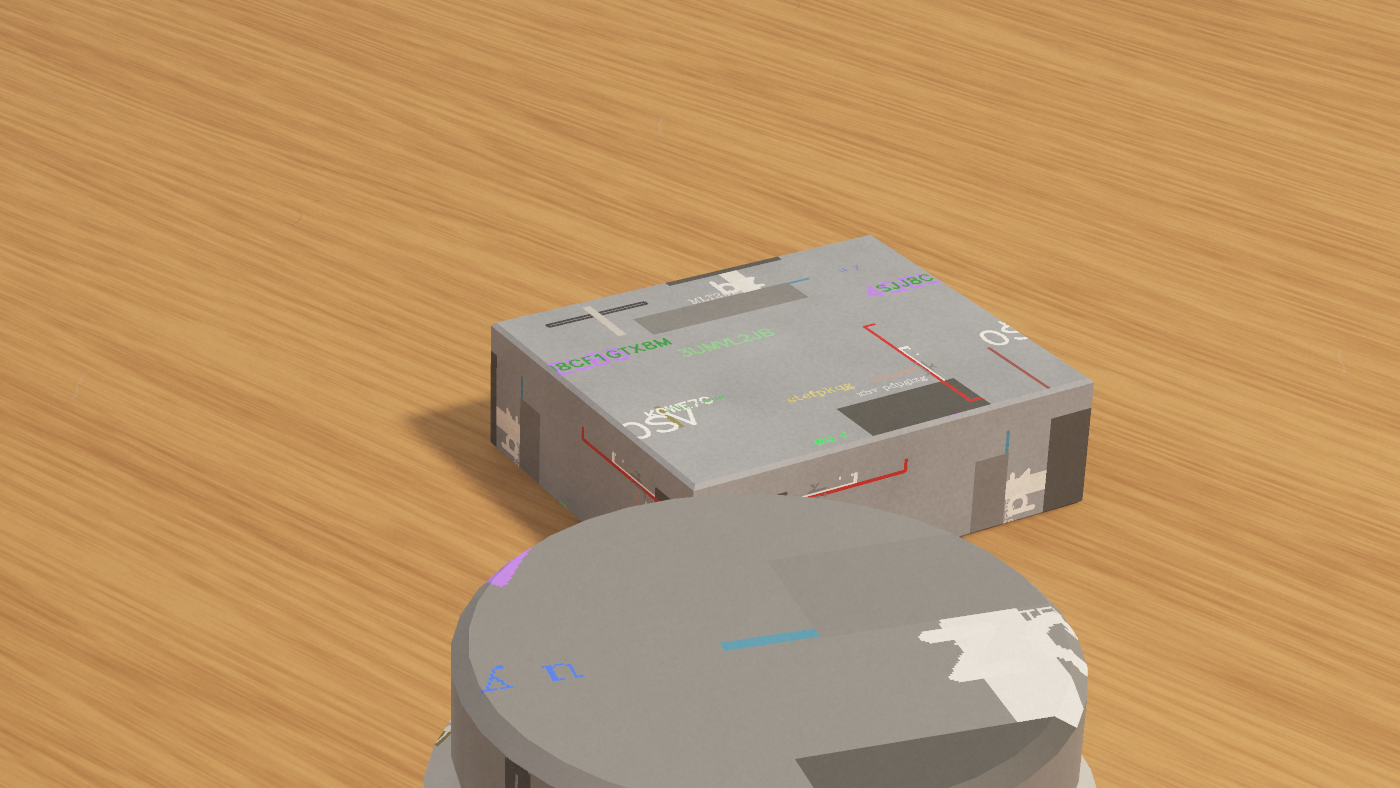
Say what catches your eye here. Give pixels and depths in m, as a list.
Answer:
- box [793,394]: 0.616 m

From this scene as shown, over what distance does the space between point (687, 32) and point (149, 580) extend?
29.7cm

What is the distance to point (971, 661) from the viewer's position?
14.52 inches

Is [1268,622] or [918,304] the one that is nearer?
[1268,622]

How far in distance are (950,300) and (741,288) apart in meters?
0.041

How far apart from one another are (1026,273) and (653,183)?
93 mm

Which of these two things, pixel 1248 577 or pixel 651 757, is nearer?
pixel 651 757

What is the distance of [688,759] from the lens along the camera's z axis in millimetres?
350

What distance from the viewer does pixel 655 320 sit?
0.642 metres

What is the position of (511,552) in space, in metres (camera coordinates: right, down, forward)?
(-0.035, 0.029, 0.615)

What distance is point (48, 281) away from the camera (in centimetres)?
71.0

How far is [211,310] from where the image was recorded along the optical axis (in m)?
0.700

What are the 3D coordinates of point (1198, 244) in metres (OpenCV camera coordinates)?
(0.112, -0.034, 0.746)

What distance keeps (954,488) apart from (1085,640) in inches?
1.65

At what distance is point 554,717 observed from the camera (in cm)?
35.6

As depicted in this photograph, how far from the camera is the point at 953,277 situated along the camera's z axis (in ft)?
2.384

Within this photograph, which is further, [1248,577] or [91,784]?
[1248,577]

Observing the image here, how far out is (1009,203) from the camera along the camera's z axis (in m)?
0.763
